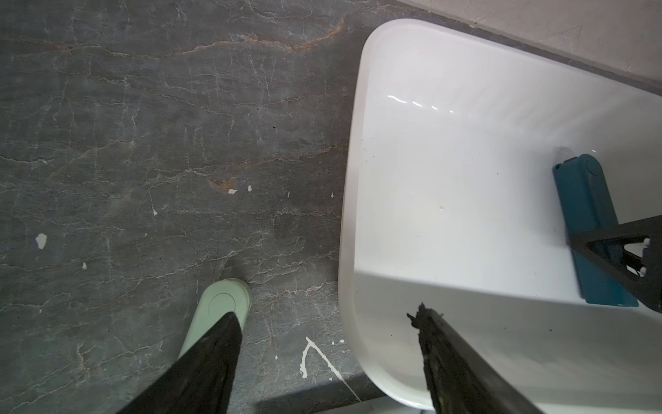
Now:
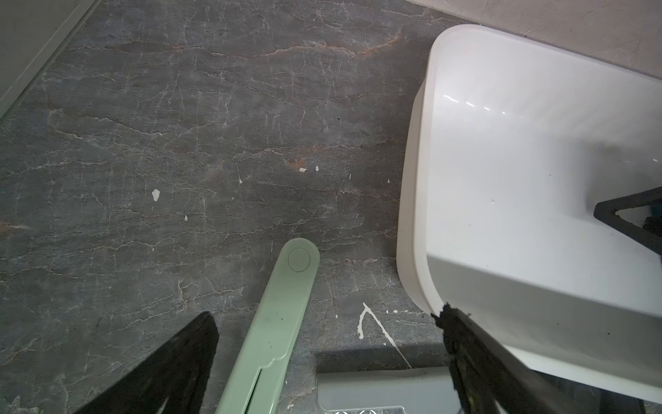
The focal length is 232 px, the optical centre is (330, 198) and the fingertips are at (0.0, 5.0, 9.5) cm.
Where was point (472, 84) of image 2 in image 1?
[415, 83]
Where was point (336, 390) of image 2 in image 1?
out of view
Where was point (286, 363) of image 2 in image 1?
out of view
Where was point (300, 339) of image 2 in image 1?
[234, 390]
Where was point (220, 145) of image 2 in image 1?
[127, 169]
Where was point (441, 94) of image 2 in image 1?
[382, 95]
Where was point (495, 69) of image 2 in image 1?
[438, 66]
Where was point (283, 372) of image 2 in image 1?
out of view
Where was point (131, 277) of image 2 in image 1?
[11, 350]
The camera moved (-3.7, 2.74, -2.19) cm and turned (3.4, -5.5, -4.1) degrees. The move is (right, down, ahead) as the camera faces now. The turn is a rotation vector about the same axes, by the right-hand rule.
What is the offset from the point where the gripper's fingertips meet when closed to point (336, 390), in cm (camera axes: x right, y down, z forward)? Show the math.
Match in image 1: out of view, so can't triangulate
Depth ≈ 15.8 cm
Right of the camera ≈ 0.4 cm
Down from the camera ≈ 12.3 cm
From the fingertips = (right, down, depth) - fingertips = (0.4, 12.3, 15.8) - (0.0, 5.0, 9.5) = (0.4, 7.3, 6.3) cm
Between the fingers? no
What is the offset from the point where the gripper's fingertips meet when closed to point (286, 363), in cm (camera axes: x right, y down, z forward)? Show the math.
Match in image 1: out of view, so can't triangulate
Depth ≈ 15.7 cm
Right of the camera ≈ -3.0 cm
Down from the camera ≈ 10.5 cm
From the fingertips = (right, down, depth) - fingertips = (-3.0, 10.5, 15.7) - (0.0, 5.0, 9.5) = (-3.0, 5.5, 6.2) cm
Between the fingers? no
